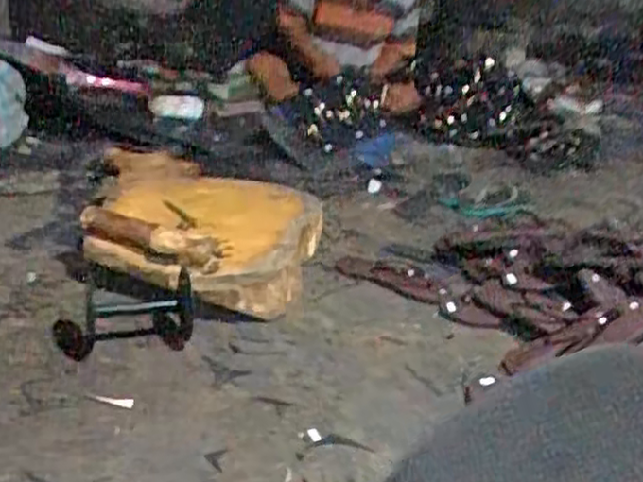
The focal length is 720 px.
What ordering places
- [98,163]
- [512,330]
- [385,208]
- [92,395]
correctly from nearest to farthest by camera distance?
[92,395]
[512,330]
[98,163]
[385,208]

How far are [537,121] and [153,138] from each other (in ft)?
4.258

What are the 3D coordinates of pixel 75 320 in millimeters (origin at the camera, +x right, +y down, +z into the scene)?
(-431, 140, 1234)

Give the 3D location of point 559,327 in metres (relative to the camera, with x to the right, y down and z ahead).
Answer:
(0.439, 0.160, 1.353)

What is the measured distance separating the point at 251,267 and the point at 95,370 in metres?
0.377

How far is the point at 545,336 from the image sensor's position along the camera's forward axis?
135.0 cm

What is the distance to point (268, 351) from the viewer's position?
1.254m

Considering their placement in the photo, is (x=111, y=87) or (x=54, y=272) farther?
(x=111, y=87)

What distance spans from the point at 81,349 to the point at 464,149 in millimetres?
1577

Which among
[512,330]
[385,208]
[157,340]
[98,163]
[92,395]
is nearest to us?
[92,395]

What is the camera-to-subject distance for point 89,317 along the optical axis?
48.17 inches

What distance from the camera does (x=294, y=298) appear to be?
1395mm

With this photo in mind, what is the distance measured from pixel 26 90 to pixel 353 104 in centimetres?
103.7

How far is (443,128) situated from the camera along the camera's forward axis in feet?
8.081

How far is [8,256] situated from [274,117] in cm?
111.5

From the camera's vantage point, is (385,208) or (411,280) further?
(385,208)

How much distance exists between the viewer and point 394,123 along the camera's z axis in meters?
2.426

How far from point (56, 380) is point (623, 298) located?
98.8 centimetres

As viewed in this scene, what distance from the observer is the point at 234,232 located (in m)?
1.508

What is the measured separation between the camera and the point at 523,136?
2396 millimetres

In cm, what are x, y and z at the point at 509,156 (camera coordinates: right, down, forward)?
(60.2, -27.2, 234.0)

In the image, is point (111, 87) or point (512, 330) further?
point (111, 87)

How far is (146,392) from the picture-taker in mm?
1122
